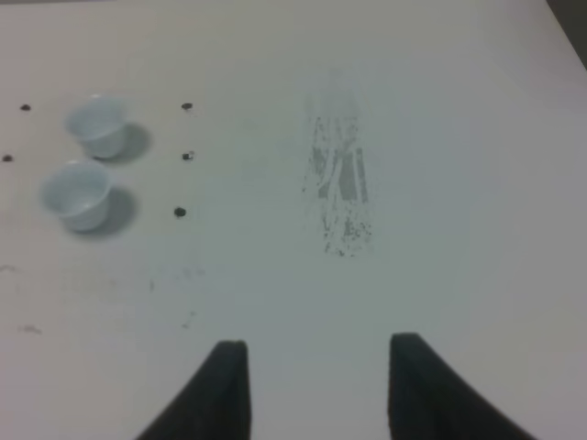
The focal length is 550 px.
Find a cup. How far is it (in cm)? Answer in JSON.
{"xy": [76, 192], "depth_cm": 46.3}
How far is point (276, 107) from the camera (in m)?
0.56
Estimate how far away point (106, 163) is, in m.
0.51
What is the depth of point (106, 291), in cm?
43.0
